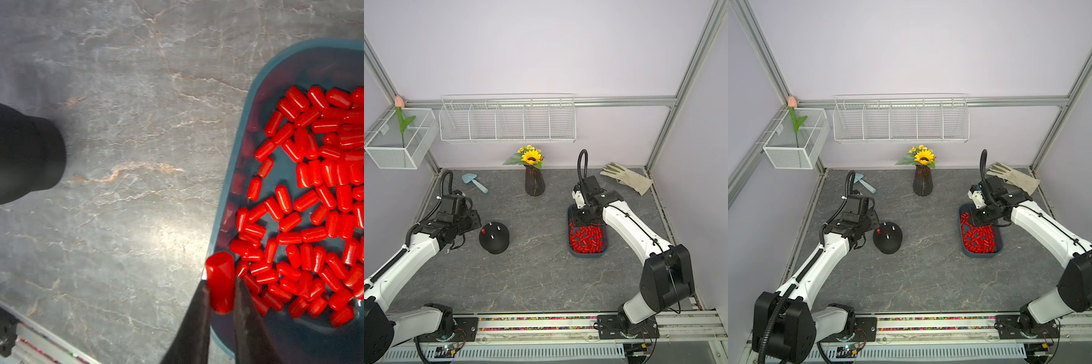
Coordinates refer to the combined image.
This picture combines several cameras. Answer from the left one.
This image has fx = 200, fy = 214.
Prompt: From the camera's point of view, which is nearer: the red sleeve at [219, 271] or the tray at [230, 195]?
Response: the red sleeve

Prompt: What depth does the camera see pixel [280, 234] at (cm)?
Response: 19.4 centimeters

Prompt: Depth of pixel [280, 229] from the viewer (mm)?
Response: 193 millimeters

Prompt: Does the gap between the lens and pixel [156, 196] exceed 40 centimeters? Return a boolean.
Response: false

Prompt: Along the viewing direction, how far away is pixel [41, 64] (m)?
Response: 0.325 meters

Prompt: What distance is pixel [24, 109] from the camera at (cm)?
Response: 34.9 centimeters

